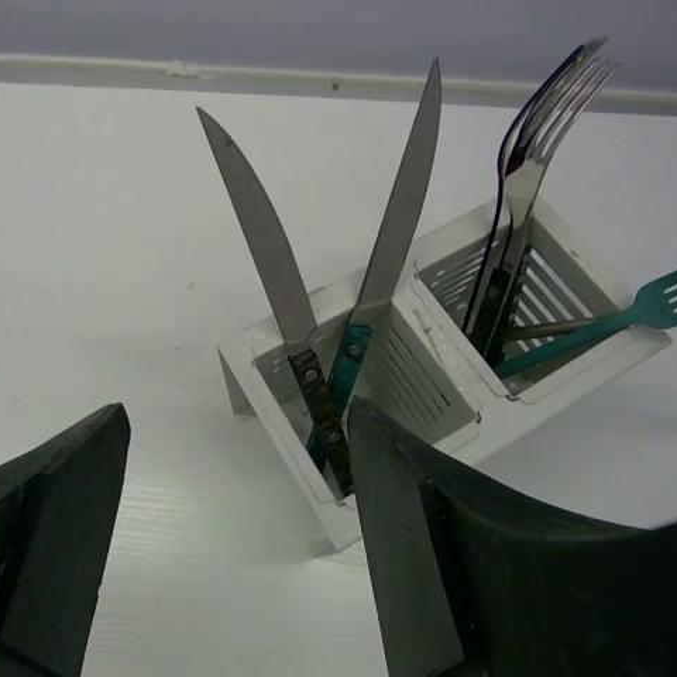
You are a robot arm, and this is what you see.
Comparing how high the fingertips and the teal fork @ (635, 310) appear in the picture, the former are lower.
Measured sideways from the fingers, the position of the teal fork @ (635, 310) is 18 centimetres right.
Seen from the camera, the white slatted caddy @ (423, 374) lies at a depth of 28 centimetres.
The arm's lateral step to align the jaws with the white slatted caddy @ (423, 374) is 9 centimetres right.
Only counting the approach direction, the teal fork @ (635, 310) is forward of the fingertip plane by 9 centimetres.
